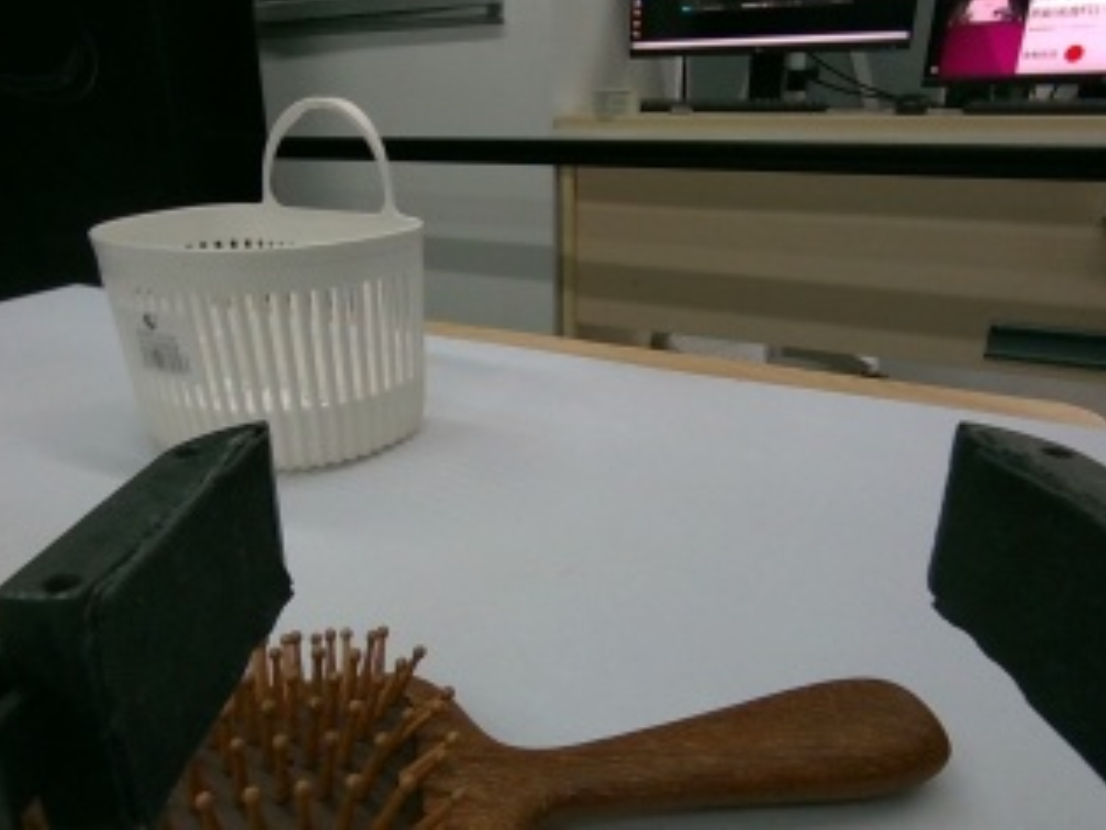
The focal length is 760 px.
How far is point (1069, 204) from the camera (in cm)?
117.2
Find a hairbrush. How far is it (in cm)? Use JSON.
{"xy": [344, 747], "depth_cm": 17.4}
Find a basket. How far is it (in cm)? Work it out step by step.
Position in the image: (267, 299)
Edge pixels: (119, 339), (422, 252)
Size in the image = √((422 - 119)² + (339 - 252)²) = 315 px
Real size ≈ 14.0 cm
Depth = focal length × real size / size in the image = 760 × 14.0 / 315 = 33.8 cm
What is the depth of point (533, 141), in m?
1.22
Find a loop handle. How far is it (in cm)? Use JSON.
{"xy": [334, 103], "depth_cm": 37.2}
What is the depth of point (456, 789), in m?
0.16
